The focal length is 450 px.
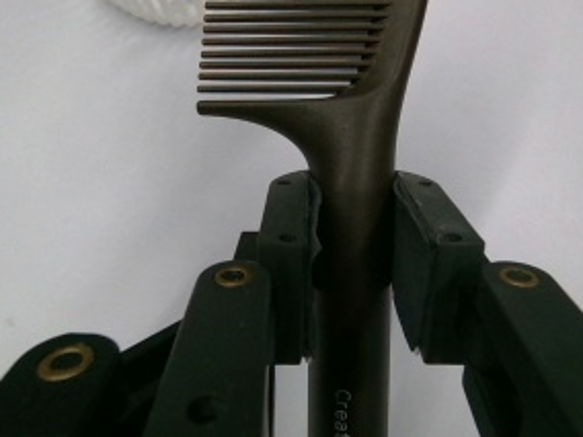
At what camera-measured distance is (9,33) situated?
211 mm

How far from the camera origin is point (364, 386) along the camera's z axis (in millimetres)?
99

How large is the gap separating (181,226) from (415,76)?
11.9cm

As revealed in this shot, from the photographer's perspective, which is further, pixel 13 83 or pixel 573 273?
pixel 13 83

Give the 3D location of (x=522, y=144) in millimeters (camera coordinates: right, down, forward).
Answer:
(96, -31, 177)

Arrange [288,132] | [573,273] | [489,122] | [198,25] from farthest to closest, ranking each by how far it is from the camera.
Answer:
[198,25] → [489,122] → [573,273] → [288,132]

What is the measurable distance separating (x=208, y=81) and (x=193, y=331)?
0.205ft

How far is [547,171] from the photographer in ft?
0.565

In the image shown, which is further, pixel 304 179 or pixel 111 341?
pixel 304 179

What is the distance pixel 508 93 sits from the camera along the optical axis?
188 millimetres

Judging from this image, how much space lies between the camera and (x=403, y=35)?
9.7 centimetres

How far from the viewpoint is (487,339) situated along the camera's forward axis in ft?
0.234

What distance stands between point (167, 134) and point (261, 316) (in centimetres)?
13.8

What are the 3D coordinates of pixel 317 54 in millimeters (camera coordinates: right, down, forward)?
(6, -37, 100)

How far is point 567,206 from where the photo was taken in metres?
0.166

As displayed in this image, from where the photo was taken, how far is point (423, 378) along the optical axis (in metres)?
0.144

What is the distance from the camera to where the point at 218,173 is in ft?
0.581

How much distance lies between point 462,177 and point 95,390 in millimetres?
153

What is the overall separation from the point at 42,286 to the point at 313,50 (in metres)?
0.127

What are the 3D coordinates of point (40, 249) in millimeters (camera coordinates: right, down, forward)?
(-91, 11, 167)

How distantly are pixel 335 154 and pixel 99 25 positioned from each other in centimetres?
16.9

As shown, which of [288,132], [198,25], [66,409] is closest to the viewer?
[66,409]
